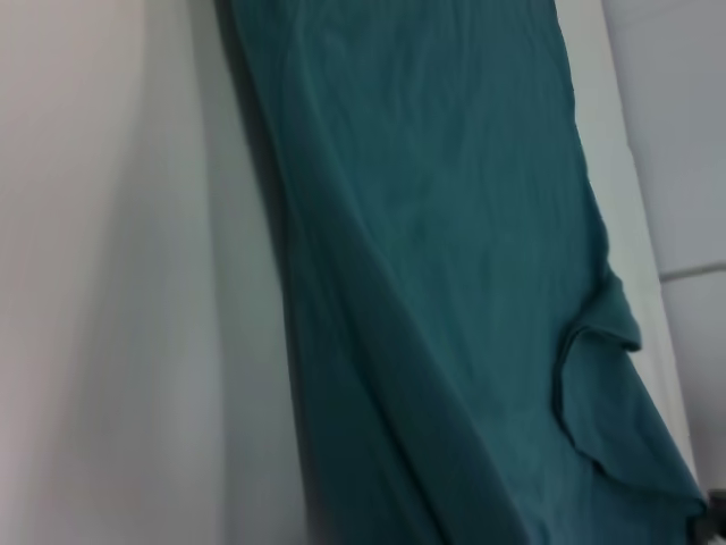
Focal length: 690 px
By how much does the camera's distance to the point at (644, 87) exceed its distance to the point at (75, 167)? I need it in cm. Return JSON. -> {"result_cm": 74.3}
By how much does the camera's distance to the point at (545, 86) exceed its distance to the point at (211, 76)? I need it in cm. Return JSON. -> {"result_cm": 36.5}
By how much does the camera's distance to the point at (689, 43) exceed its distance to the point at (557, 211)? I need it in cm. Return JSON. -> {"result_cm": 35.9}
